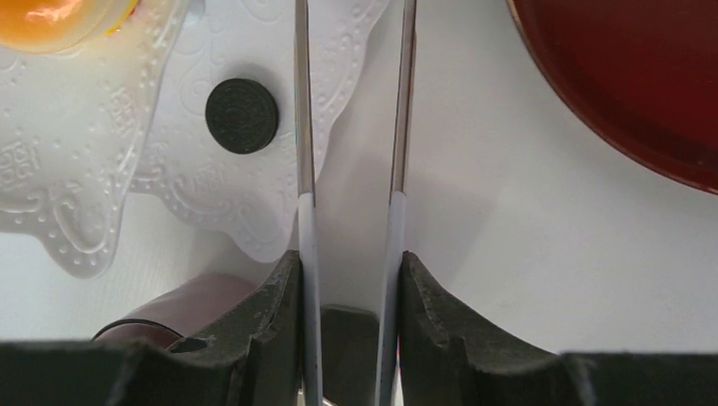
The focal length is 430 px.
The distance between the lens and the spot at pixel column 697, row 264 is 0.238 m.
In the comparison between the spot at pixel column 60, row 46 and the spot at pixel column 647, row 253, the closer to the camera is the spot at pixel column 60, row 46.
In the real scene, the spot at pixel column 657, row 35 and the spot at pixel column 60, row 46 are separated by 0.260 m, point to point.
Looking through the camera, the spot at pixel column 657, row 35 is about 0.219 m away.
